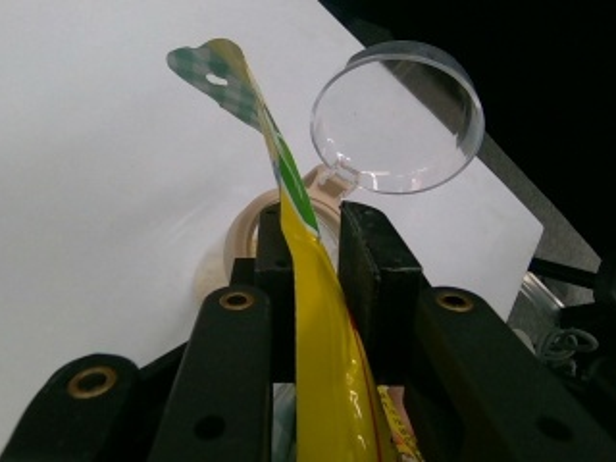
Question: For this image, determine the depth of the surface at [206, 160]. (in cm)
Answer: The surface at [206, 160] sits about 31.4 cm away.

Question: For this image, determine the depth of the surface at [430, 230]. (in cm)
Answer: The surface at [430, 230] sits about 39.2 cm away.

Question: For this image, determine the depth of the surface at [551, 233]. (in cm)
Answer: The surface at [551, 233] sits about 147.5 cm away.

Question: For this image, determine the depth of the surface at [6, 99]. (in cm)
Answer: The surface at [6, 99] sits about 26.1 cm away.

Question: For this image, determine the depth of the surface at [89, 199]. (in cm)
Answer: The surface at [89, 199] sits about 26.6 cm away.

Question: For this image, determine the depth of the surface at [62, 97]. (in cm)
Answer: The surface at [62, 97] sits about 27.9 cm away.

